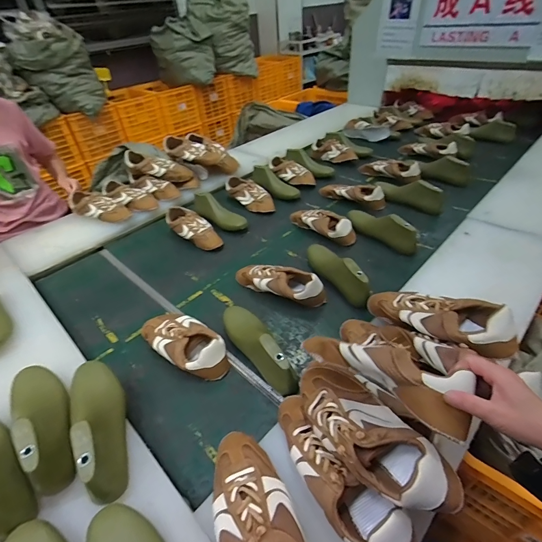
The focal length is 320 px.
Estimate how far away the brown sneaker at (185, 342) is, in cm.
71.3
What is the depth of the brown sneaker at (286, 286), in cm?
83.4
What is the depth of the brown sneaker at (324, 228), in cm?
104.0
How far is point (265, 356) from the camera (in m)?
0.64
